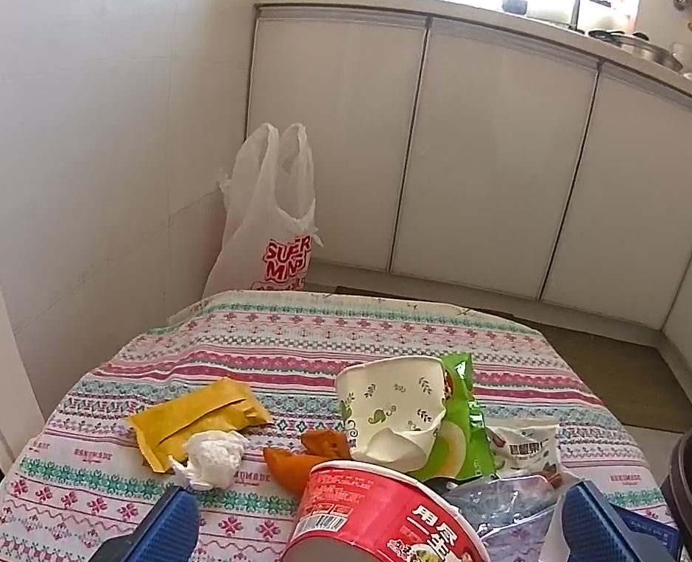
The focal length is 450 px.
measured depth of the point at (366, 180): 1083 millimeters.
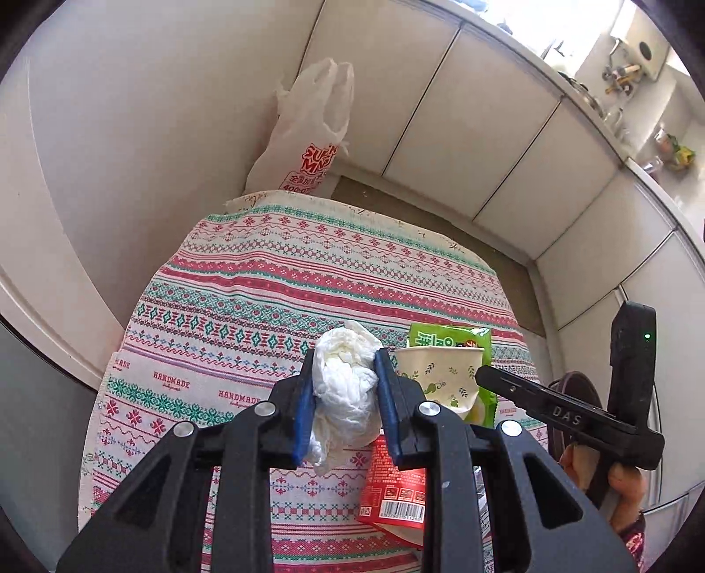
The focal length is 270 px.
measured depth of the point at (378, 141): 817 millimeters.
